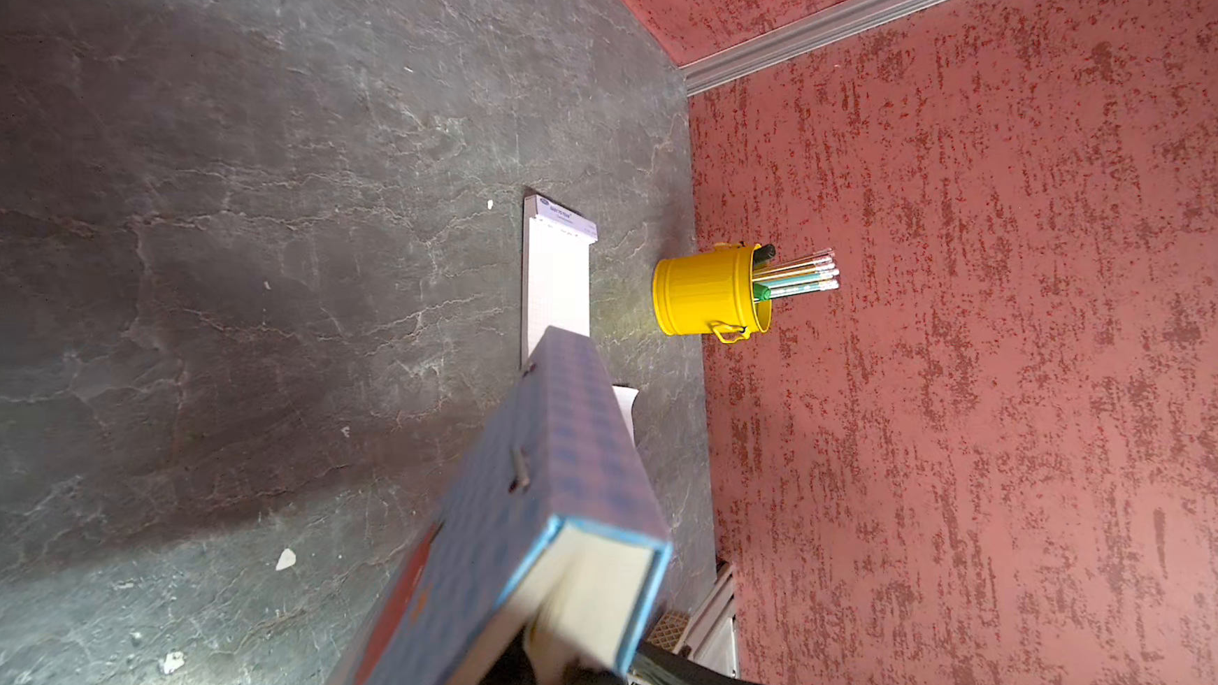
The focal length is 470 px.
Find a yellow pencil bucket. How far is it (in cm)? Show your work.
Pixel: (700, 286)
Endpoints: (654, 306), (751, 289)
Apparent span = √((751 − 654)² + (306 − 289)²) = 98 px
Real span ≈ 11.1 cm
Depth = focal length × real span / apparent span = 470 × 11.1 / 98 = 53.2 cm
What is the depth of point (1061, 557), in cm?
52.4
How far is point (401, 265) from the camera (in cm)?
28.7
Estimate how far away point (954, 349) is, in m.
0.585
